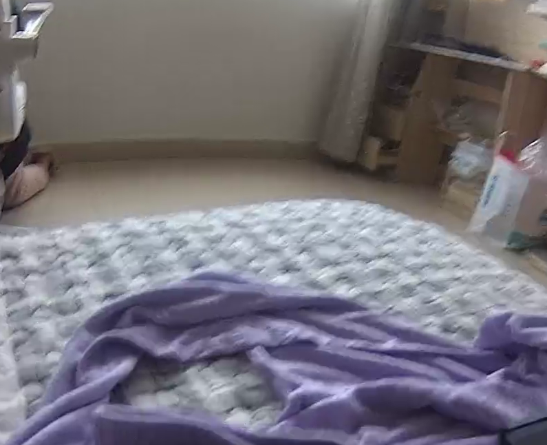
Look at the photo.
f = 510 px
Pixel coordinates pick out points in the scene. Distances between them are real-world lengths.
A straight line from the point at (264, 139) to the point at (329, 381) would be 2.36 m long.
From the lens, the point at (272, 444) is about 0.18 m away.
Between the point at (329, 381) and the point at (460, 36), the lens is nearest to the point at (329, 381).
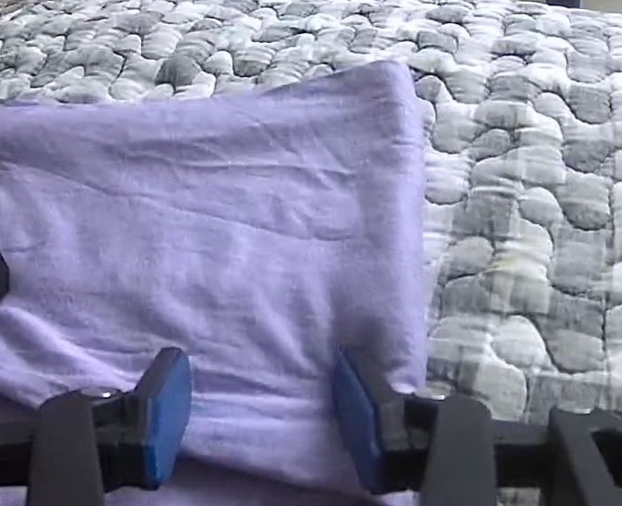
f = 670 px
A straight line from the point at (533, 468) to the point at (466, 305) would be 0.10 m long.
From the lens, the point at (533, 468) is about 0.09 m away.
Between the point at (347, 113) and the point at (483, 33), the lens is nearest to the point at (347, 113).
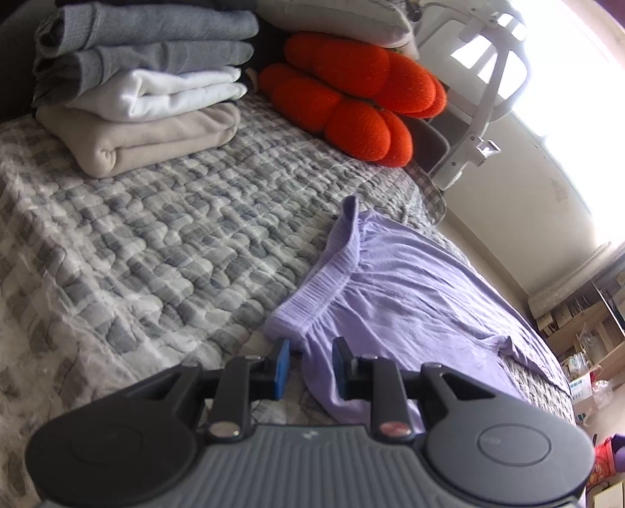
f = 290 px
A straight line from the point at (399, 195) to the point at (515, 272) would be 2.24 m long.
From the lens, the point at (529, 123) is about 1.51 m away.
Between the point at (68, 293) and the point at (501, 456), the lens is nearest to the point at (501, 456).
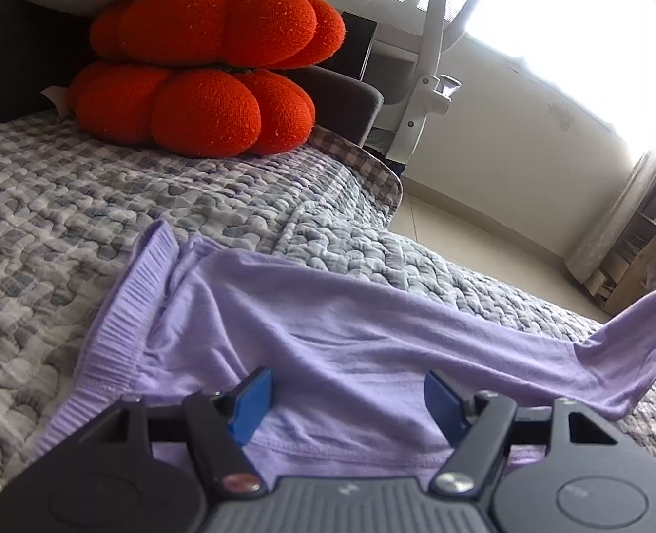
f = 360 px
A straight line from the point at (414, 86) to the point at (312, 66) would be 0.33 m long.
From the lens, the point at (210, 24) is about 0.32 m away.
Between the point at (472, 337) and the point at (156, 120), the lens is nearest to the point at (472, 337).
